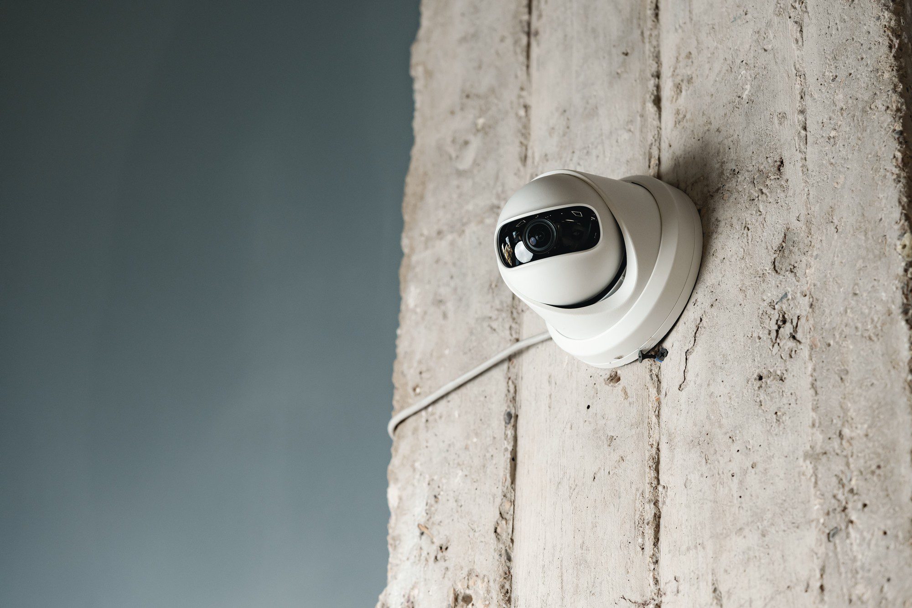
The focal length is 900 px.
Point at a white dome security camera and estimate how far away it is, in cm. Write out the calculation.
Location: (601, 259)
Edges: (500, 212), (685, 301)
Size in pixels = √((685 - 500)² + (301 - 212)²) = 205 px
Real size ≈ 10.7 cm
Depth = focal length × real size / size in pixels = 900 × 10.7 / 205 = 47.0 cm
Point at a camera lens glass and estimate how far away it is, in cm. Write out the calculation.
Location: (547, 235)
Edges: (497, 247), (597, 222)
Size in pixels = √((597 - 497)² + (247 - 222)²) = 103 px
Real size ≈ 5.3 cm
Depth = focal length × real size / size in pixels = 900 × 5.3 / 103 = 46.3 cm
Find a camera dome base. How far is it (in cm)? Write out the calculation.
Location: (643, 279)
Edges: (595, 365), (672, 186)
Size in pixels = √((672 - 595)² + (365 - 186)²) = 195 px
Real size ≈ 10.4 cm
Depth = focal length × real size / size in pixels = 900 × 10.4 / 195 = 48.0 cm
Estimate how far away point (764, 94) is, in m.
0.476
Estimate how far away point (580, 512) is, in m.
0.523
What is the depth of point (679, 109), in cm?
52.9
